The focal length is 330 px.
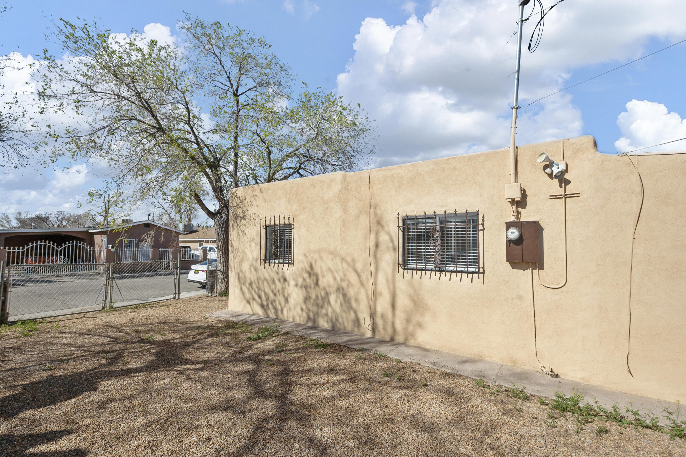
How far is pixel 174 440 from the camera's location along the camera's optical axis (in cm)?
294

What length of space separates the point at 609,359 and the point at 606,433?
126 centimetres

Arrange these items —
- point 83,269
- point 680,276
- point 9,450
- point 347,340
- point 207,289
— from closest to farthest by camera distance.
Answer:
1. point 9,450
2. point 680,276
3. point 347,340
4. point 83,269
5. point 207,289

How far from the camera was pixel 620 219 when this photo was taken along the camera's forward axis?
159 inches

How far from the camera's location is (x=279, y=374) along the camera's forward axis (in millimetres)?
4477

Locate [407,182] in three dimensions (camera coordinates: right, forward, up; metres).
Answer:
(1.11, 5.66, 0.79)

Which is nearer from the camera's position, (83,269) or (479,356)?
(479,356)

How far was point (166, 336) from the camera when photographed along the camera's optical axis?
628cm

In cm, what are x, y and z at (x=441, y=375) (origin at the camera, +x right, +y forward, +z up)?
(131, 438, -196)

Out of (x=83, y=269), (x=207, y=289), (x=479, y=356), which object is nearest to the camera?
(x=479, y=356)

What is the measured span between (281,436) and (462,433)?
1686 mm

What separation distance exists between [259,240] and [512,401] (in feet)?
19.7

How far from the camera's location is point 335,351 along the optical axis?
5.42m

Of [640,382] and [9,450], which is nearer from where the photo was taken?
[9,450]

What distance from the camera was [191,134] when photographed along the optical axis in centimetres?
995

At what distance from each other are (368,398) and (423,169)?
3.57 m

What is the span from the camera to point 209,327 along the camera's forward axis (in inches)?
275

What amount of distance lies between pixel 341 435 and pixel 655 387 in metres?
3.72

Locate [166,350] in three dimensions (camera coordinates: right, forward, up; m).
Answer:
(-2.93, 5.46, -2.03)

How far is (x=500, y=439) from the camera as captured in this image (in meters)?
2.99

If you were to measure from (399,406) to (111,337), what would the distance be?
5.59 metres

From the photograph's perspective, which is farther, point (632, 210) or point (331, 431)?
point (632, 210)

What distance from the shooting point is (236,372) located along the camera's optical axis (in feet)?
14.9
